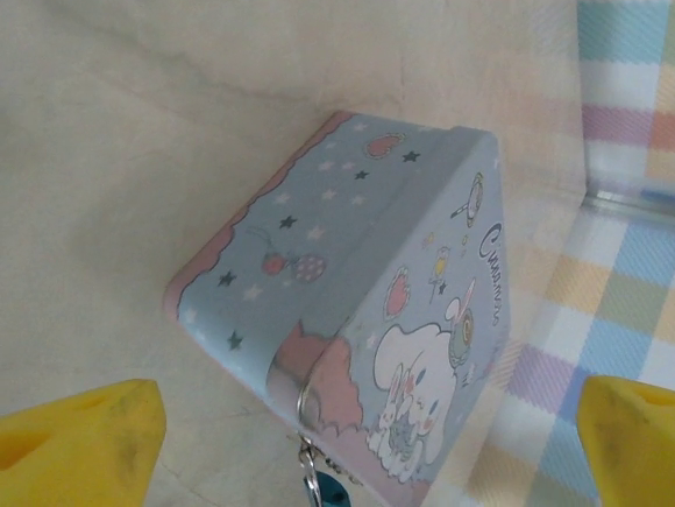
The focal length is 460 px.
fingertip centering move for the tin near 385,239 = 0.6 centimeters to the right; 0.4 centimeters up
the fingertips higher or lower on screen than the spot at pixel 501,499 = higher
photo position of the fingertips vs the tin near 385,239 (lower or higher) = lower
